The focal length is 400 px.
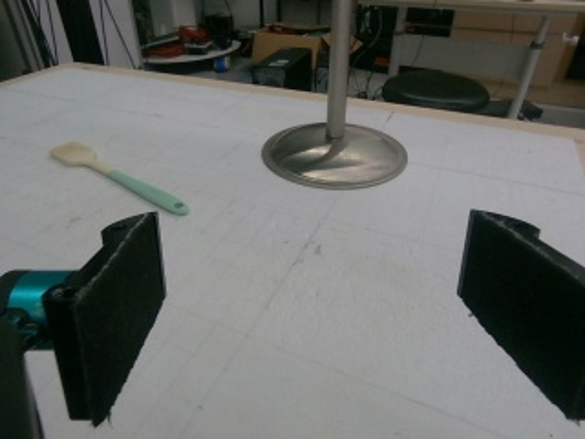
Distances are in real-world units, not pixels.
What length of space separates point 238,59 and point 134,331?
355.5 centimetres

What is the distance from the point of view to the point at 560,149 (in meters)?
0.426

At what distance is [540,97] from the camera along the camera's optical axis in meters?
2.245

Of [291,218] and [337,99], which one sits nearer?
[291,218]

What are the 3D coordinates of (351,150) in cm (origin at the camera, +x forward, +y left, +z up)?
(39.8, -5.8, 6.8)

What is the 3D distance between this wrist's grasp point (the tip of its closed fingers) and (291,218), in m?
0.209

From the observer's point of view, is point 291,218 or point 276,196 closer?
point 291,218

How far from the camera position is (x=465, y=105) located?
1.153m

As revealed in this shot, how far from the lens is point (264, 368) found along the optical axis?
210mm

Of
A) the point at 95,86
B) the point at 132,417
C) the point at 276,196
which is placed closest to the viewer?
the point at 132,417

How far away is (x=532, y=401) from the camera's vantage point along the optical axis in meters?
0.199

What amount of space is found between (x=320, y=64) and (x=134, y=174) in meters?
1.684

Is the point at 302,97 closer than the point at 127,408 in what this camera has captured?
No

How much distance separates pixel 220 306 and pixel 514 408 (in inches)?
6.42

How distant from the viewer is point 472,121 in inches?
19.21

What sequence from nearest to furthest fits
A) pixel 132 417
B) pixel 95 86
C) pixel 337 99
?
1. pixel 132 417
2. pixel 337 99
3. pixel 95 86

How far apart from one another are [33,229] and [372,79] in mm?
2671

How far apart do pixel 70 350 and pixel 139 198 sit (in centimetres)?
30.0

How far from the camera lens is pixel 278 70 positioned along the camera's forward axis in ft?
5.803

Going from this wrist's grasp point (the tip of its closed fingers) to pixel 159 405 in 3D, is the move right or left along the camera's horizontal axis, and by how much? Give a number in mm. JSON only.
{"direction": "left", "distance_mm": 68}

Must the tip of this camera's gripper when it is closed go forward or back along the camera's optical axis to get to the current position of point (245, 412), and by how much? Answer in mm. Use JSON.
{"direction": "forward", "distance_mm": 77}

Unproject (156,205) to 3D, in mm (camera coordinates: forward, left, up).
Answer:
(334, 117, 12)

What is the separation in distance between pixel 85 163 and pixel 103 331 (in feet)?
1.246

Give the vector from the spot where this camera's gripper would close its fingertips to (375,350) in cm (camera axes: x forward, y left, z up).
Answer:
(10.8, -4.3, -6.5)

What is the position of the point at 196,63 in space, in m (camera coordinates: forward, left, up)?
(3.071, 0.755, 1.228)

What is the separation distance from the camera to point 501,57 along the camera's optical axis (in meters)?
1.793

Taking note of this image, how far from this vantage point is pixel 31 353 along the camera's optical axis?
0.211 m
